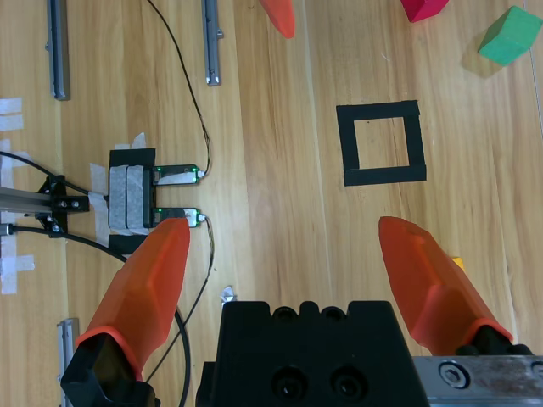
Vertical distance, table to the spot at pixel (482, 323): 31.3 cm
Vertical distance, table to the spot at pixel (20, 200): 7.0 cm
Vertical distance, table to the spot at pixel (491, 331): 31.4 cm
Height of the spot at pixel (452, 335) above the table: 30.2 cm
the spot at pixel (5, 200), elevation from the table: 9.1 cm
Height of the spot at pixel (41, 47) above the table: 0.0 cm
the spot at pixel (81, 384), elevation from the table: 32.8 cm
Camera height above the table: 40.4 cm
